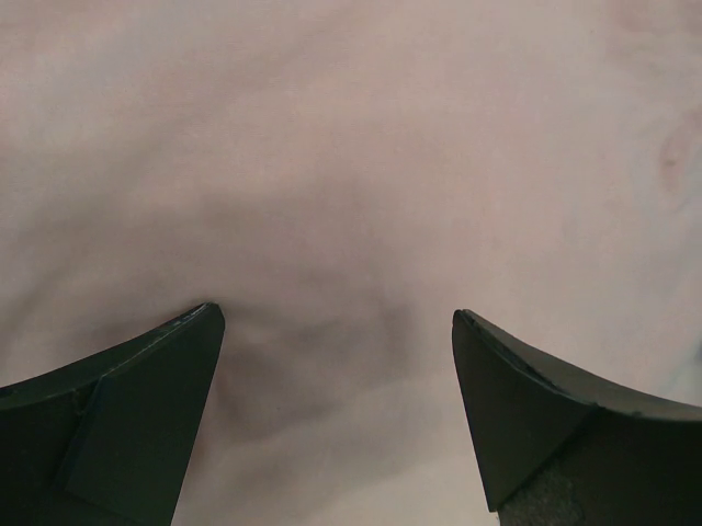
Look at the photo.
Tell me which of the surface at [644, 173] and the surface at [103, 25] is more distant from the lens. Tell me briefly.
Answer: The surface at [644, 173], it's more distant.
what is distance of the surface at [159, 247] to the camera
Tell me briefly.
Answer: It's roughly 5.7 inches from the lens.
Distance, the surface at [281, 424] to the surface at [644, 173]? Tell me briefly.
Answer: I get 9.1 inches.
